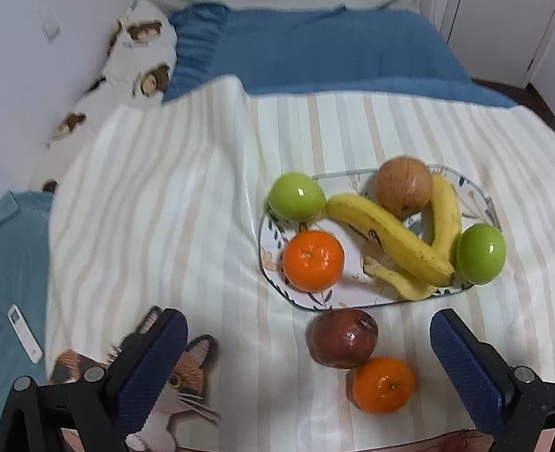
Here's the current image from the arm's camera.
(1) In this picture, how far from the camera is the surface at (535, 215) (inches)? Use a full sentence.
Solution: The distance between the lens and the surface at (535, 215) is 10.4 inches.
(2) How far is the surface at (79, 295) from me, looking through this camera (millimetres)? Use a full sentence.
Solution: The depth of the surface at (79, 295) is 293 millimetres.
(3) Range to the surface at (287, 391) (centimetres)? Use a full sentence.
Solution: The surface at (287, 391) appears at a camera distance of 24.8 centimetres.
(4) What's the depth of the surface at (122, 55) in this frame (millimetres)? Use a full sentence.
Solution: Relative to the camera, the surface at (122, 55) sits at a depth of 926 millimetres.
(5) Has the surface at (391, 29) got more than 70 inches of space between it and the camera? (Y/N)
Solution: N
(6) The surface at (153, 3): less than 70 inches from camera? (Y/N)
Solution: Y
